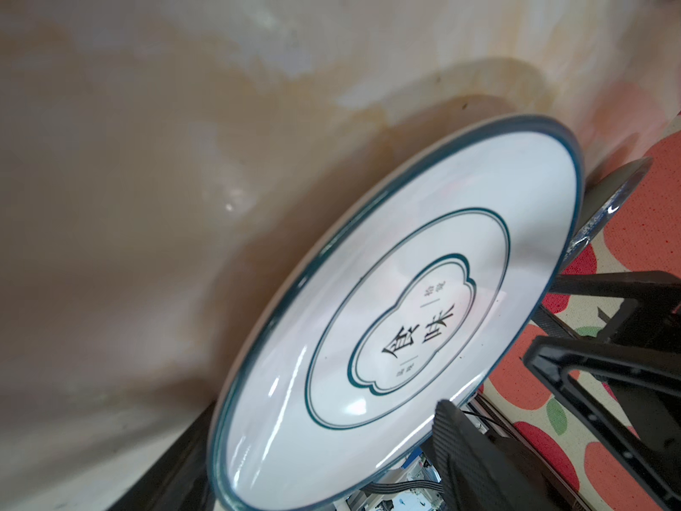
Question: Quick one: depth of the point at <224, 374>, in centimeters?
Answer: 8.7

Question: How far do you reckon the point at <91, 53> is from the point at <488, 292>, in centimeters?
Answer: 16.3

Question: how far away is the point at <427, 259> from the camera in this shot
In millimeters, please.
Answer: 101

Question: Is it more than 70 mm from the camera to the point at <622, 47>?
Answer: Yes.

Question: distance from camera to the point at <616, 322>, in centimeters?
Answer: 17.4

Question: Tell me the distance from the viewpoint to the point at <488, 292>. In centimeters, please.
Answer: 15.0

